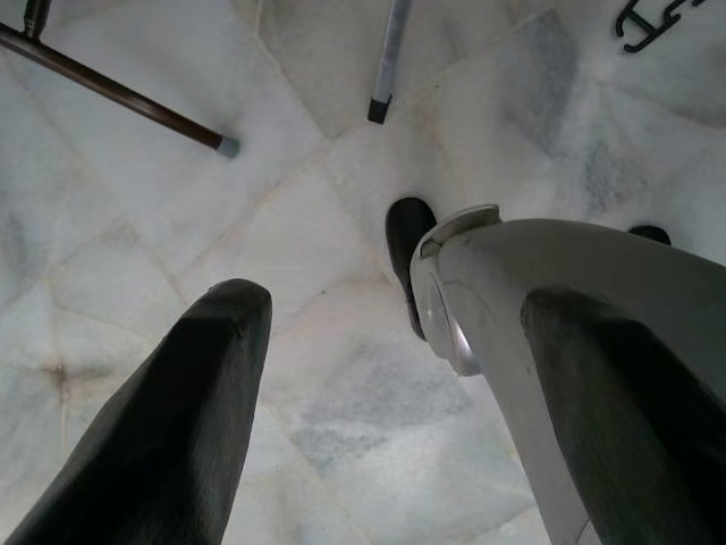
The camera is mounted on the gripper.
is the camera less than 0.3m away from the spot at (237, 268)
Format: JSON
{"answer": false}
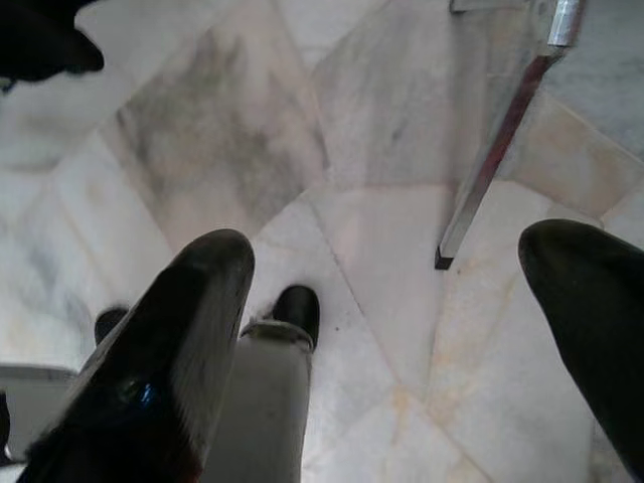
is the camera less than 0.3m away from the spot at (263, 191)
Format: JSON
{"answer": false}
